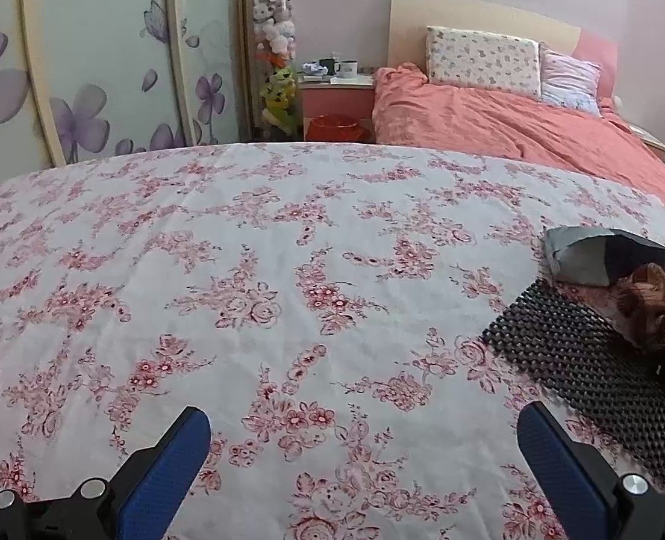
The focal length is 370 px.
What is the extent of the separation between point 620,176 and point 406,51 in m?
1.406

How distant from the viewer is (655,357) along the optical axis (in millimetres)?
167

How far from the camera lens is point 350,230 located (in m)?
0.270

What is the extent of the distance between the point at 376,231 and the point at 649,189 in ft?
4.591

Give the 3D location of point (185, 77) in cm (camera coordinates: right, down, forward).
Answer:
(-67.9, -88.1, 143.6)

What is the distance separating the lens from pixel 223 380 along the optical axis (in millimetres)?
175

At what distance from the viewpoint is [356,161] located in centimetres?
36.6

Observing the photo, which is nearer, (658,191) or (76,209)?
(76,209)

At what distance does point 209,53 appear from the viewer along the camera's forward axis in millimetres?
1621

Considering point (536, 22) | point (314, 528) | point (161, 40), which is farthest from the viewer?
point (536, 22)

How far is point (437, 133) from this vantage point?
1.175 m

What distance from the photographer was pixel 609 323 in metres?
0.194

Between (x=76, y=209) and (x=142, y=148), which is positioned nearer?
(x=76, y=209)

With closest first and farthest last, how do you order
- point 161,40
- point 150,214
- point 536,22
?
point 150,214 < point 161,40 < point 536,22

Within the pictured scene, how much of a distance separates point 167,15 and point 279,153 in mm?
1436

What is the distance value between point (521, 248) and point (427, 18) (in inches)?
83.86

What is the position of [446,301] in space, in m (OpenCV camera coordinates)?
(0.068, 0.019, 0.214)

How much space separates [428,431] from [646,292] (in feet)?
0.540

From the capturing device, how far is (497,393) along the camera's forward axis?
0.539ft

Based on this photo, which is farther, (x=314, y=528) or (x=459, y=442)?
(x=459, y=442)

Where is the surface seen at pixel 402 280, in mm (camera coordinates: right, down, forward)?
(43, 6, 228)

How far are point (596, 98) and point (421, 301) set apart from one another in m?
2.506

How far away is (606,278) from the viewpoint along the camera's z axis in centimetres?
21.5
